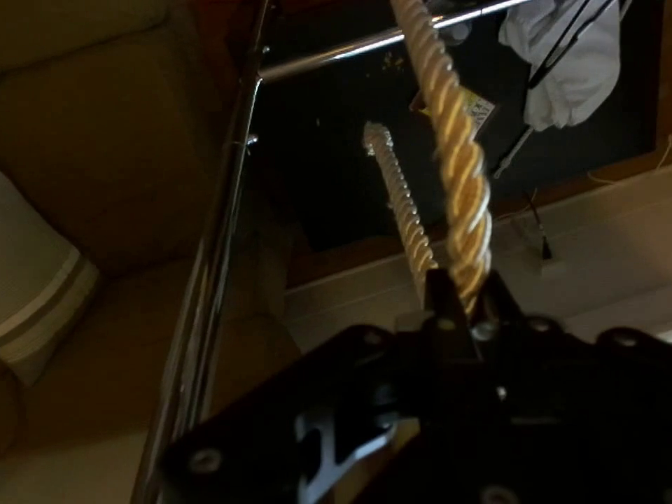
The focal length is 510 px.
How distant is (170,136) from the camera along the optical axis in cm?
111.7

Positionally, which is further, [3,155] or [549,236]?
[549,236]

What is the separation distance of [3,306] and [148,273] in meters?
0.322

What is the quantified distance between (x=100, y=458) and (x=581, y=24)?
1278mm

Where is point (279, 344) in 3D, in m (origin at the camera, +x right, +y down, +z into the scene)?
(-0.131, 0.219, 1.220)

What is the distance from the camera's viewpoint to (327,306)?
175.8 cm

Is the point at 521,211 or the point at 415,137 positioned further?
the point at 521,211

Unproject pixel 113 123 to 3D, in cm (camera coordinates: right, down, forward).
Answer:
(-45.7, -26.5, 109.2)

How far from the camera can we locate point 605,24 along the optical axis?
1033mm

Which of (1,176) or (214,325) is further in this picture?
(1,176)

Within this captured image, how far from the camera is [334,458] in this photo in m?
0.112

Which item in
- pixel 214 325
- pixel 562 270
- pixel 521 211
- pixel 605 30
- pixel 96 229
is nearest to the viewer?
pixel 214 325

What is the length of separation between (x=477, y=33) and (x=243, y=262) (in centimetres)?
76.0

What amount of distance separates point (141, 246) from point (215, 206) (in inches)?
36.91

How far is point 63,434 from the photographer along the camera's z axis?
1070 mm

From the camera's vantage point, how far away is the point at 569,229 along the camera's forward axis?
170.7 centimetres

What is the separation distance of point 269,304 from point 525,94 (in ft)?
2.556

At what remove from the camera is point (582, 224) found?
67.41 inches

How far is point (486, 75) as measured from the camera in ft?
3.706

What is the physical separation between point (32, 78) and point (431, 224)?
927 mm

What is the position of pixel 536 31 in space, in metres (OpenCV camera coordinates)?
(0.417, -0.458, 1.046)

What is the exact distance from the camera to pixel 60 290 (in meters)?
1.213

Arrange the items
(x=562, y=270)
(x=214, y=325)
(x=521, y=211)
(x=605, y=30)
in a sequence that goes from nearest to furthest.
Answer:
(x=214, y=325)
(x=605, y=30)
(x=562, y=270)
(x=521, y=211)
